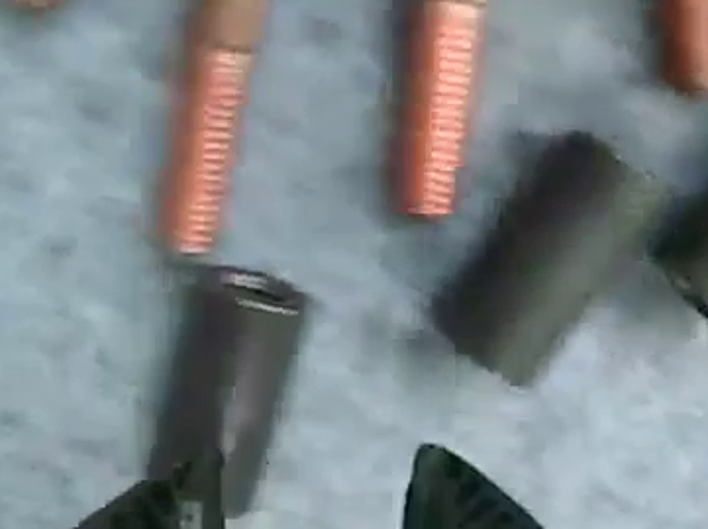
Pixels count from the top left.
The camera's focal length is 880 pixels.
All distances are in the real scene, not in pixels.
Q: If I drew a straight line from the spot at pixel (38, 524) to the spot at pixel (57, 165), how long would it be? Spell it out.
A: two inches
Q: Give me the range from the camera to the spot at pixel (454, 506). Spell it out.
A: four inches
Q: Can you tell if the spot at pixel (38, 524) is more than 2.8 inches away from the camera? Return a boolean.
A: true
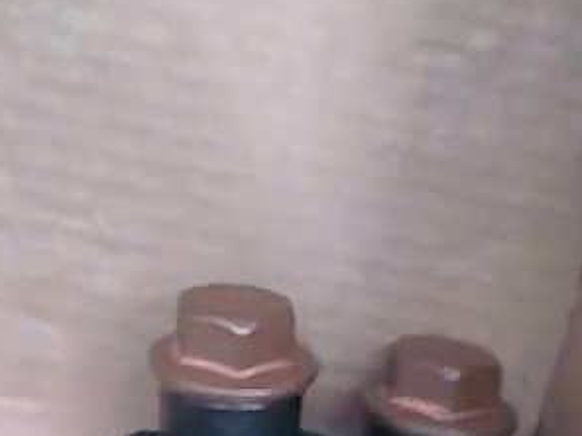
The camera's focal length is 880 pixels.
Q: If I drew a straight line from the spot at pixel (415, 189) to the spot at pixel (52, 50), how long would it be? Spell it out.
A: two inches
Q: Give me the range from the camera to the spot at pixel (81, 380). Spell it out.
A: five inches
Q: Can you tell if the spot at pixel (52, 50) is more than 11 inches away from the camera? Return a boolean.
A: false
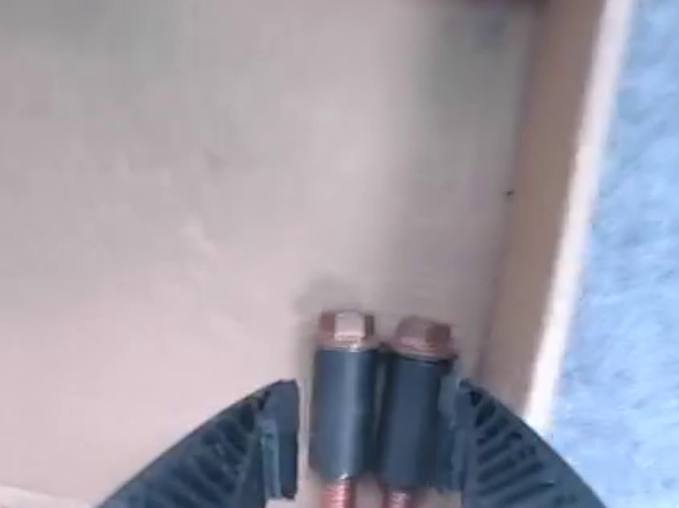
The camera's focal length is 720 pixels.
Q: If I drew a straight line from the spot at pixel (21, 431) to the spot at pixel (655, 142), how long would it be? Spell it out.
A: eight inches
Q: Give me the range from the camera to the spot at pixel (354, 450). Spell it out.
A: eight inches
Q: Can you tell if the spot at pixel (145, 13) is more than 15 inches away from the camera? Return a boolean.
A: false
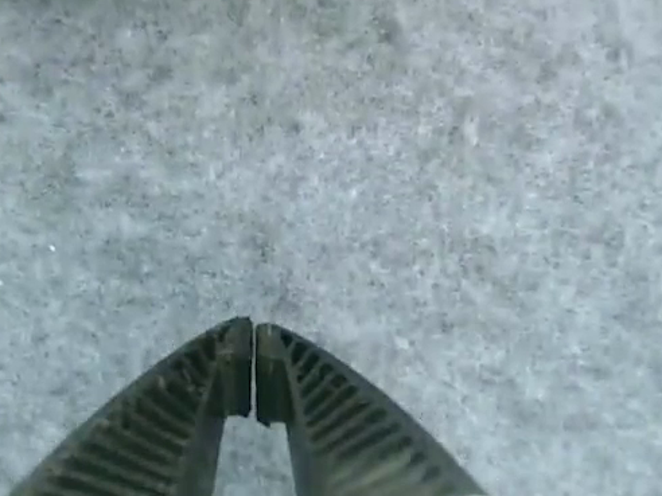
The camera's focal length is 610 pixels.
Q: If I drew a straight line from the spot at pixel (376, 166) to the spot at pixel (23, 14), how long would it be? Spell it out.
A: four inches
Q: Give me the range from the camera to the spot at pixel (376, 166). Spell it out.
A: six inches
Q: Can you tell if the spot at pixel (454, 101) is more than 10 inches away from the camera? Return a boolean.
A: false
